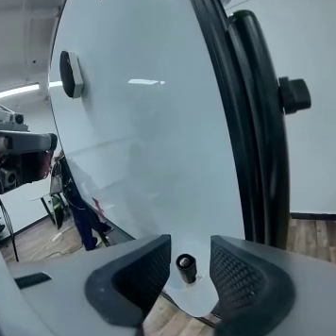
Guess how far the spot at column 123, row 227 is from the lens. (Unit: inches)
Roughly 17.2 inches
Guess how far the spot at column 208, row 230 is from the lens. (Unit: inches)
Roughly 6.3 inches
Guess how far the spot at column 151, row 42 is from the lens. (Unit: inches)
Roughly 4.8 inches
